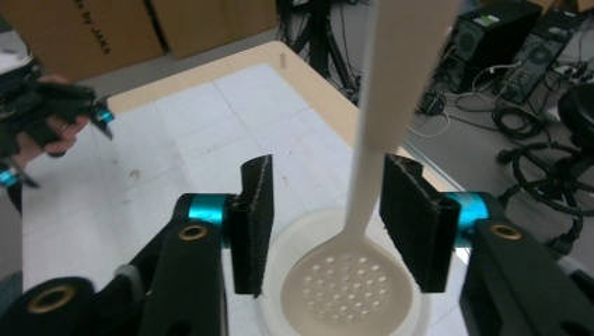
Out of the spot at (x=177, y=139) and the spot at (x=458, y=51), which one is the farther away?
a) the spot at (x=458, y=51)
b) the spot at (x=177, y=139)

a)

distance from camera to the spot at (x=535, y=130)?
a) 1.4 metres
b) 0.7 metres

a)

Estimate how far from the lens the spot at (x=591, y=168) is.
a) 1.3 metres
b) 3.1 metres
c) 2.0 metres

a)

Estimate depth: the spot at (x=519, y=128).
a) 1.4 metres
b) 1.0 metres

a)

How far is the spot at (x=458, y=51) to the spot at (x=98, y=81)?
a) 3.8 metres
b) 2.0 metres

b)

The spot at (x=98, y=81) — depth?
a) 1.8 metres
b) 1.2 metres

a)

